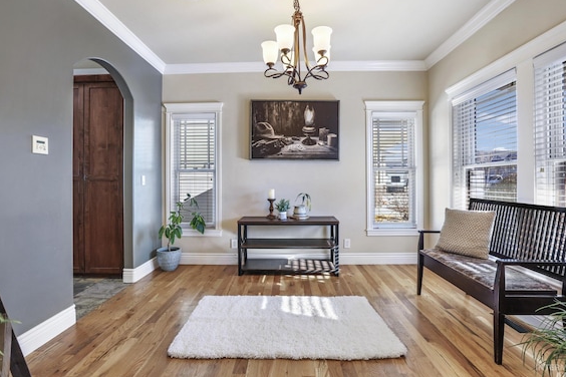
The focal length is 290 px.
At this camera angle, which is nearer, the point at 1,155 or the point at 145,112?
the point at 1,155

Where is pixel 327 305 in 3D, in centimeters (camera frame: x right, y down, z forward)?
(40, 104, 260)

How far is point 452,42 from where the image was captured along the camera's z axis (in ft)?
10.6

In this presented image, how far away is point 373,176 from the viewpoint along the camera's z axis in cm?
395

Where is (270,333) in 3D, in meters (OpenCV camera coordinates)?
(-0.09, 1.03, 2.09)

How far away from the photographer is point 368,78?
154 inches

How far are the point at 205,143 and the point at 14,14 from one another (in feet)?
7.52

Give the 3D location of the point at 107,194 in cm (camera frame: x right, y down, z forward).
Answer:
(-206, 6, 346)

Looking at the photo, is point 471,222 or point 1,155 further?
point 471,222

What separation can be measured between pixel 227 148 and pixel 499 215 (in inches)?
122

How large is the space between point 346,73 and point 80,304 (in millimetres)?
3952

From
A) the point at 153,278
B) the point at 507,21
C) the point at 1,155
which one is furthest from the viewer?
the point at 153,278

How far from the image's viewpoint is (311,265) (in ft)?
12.1

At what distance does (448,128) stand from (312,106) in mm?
1664

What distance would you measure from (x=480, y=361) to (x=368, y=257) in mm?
2160

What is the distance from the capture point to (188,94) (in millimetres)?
3994

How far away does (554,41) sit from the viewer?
203 centimetres

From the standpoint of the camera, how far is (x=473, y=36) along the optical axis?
294cm

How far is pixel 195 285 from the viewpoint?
3.18m

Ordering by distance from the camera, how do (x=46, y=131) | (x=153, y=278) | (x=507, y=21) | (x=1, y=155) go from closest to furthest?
(x=1, y=155)
(x=46, y=131)
(x=507, y=21)
(x=153, y=278)

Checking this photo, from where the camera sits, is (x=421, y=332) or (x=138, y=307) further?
(x=138, y=307)

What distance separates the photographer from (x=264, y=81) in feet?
12.9

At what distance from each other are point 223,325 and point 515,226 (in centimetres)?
240
